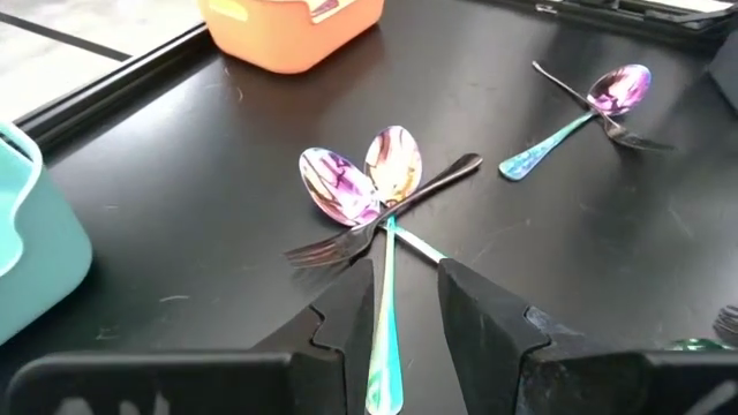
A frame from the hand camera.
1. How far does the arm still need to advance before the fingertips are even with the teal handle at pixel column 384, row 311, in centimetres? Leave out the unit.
8.9
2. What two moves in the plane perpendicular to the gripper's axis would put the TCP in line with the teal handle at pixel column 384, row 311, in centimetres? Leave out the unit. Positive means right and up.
(-0.4, -7.5)
